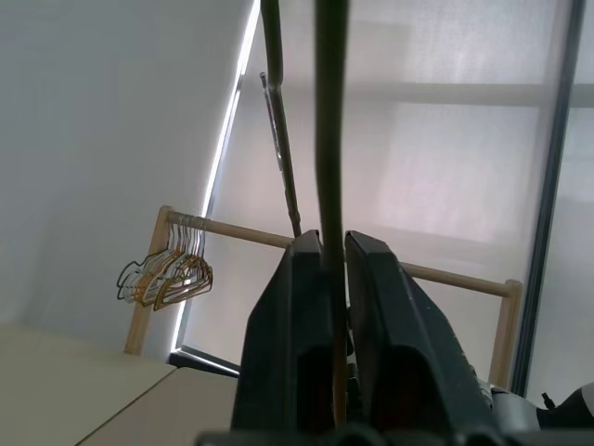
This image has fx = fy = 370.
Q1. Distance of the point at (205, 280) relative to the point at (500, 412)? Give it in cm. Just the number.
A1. 74.2

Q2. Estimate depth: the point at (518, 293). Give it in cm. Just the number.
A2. 67.9

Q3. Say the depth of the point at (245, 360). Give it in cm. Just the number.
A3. 6.4

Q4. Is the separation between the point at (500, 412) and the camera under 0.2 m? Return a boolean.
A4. False

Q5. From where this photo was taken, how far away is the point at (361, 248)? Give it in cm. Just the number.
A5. 7.8

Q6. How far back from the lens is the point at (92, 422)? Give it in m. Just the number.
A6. 0.514

